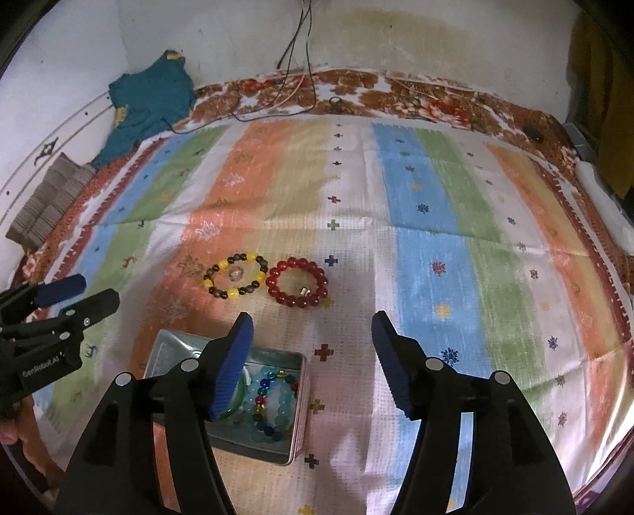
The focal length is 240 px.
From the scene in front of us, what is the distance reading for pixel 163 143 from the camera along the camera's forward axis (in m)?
0.576

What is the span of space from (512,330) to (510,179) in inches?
15.60

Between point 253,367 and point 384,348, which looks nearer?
point 384,348

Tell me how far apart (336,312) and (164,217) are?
1.079 feet

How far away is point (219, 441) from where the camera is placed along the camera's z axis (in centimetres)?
16.1

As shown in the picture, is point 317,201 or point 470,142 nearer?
point 317,201

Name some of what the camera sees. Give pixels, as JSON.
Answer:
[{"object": "metal tin", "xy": [293, 412]}]

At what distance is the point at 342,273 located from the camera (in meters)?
0.291

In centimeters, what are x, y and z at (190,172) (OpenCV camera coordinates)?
(-27.1, -18.5, 45.1)

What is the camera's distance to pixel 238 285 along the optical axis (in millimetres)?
291

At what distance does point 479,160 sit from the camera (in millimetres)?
456

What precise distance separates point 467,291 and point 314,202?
253 mm

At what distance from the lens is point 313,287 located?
11.14 inches

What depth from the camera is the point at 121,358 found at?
0.701 ft

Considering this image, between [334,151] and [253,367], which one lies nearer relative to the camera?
[253,367]

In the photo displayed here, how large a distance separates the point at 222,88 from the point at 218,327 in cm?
93.5

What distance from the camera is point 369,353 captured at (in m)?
0.229

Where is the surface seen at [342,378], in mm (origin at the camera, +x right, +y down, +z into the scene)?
(25, 116, 217)
